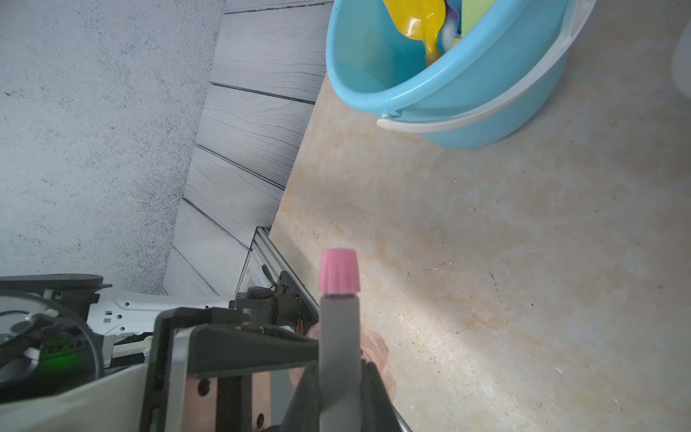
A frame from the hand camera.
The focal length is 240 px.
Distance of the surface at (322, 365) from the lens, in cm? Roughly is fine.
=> It's 8 centimeters away.
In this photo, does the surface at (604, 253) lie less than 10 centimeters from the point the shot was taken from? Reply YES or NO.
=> NO.
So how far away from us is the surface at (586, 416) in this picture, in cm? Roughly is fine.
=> It's 22 centimeters away.
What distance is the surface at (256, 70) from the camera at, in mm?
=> 570 millimeters.
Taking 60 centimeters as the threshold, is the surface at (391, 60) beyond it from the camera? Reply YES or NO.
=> NO.
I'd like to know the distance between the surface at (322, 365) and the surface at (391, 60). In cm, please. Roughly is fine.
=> Looks like 32 centimeters.
